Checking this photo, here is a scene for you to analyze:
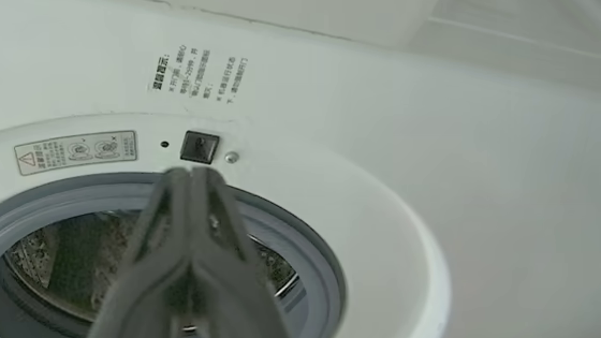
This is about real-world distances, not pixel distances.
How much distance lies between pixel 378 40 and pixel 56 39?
0.170 metres

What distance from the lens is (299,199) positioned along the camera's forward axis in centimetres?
38.4

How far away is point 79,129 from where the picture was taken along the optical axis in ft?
1.019

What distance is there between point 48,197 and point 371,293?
0.279 meters

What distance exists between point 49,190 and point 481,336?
0.384 meters

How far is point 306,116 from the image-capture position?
31.0cm

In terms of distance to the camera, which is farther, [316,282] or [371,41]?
[316,282]

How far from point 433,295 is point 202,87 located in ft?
0.934

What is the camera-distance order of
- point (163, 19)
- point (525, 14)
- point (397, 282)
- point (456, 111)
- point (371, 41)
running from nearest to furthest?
point (163, 19) < point (371, 41) < point (456, 111) < point (525, 14) < point (397, 282)

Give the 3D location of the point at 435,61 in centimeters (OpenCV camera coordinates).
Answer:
(7.0, -5.8, 30.3)

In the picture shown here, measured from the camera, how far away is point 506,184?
37.5 cm

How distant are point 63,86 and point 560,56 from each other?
0.303 meters

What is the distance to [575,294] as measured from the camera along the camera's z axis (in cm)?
47.7

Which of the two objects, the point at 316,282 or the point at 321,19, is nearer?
the point at 321,19

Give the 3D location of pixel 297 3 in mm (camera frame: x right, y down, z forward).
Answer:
(-2, -93, 300)

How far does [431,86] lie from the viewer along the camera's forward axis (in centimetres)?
31.2

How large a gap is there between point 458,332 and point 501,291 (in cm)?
5.9

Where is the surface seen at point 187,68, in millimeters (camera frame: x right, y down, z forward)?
(-60, -54, 275)

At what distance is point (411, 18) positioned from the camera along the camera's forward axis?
33.8 cm

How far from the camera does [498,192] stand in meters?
0.378

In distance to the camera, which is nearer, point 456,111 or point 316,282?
point 456,111

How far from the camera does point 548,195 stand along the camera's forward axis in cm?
38.9

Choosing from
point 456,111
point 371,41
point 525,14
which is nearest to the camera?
point 371,41
